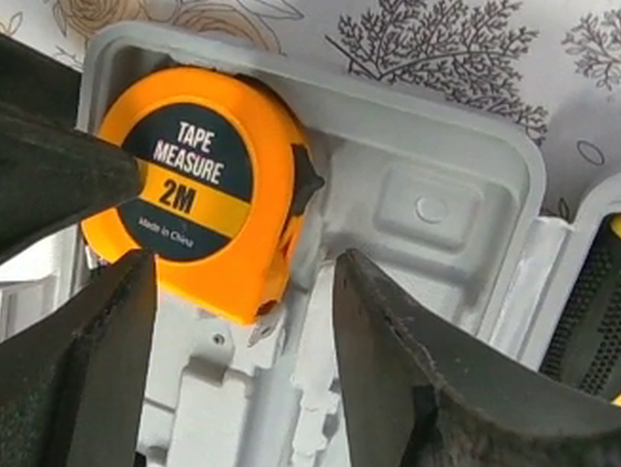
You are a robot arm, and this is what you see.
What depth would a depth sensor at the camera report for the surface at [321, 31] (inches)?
About 7.7 inches.
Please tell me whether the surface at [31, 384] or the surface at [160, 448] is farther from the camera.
The surface at [160, 448].
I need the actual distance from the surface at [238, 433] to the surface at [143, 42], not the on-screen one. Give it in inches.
About 4.8 inches.
